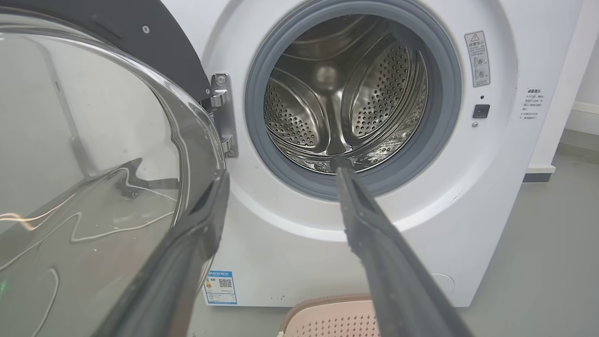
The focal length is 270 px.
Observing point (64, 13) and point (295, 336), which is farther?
point (295, 336)

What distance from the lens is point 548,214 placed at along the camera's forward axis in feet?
3.177

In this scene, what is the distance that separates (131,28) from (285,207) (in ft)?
1.223

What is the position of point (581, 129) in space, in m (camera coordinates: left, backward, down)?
(-1.526, -1.465, -0.213)

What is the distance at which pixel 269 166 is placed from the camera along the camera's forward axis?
491 millimetres

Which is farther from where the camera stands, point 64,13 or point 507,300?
point 507,300

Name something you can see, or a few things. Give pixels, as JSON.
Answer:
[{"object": "bowl", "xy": [46, 162]}]

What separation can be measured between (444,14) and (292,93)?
1.541 ft

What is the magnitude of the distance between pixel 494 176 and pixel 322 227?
31.5cm

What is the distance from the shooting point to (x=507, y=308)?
66.2cm

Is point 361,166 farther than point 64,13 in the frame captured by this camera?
Yes

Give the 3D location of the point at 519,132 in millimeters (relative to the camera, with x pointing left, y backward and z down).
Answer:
(-348, -436, -56)

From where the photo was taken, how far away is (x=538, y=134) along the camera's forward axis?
437 mm

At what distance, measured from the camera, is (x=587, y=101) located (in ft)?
4.551

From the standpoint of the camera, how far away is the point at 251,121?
0.453m

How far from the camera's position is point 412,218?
52.6 cm

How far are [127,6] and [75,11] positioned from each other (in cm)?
5.0

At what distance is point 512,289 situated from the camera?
0.707 m
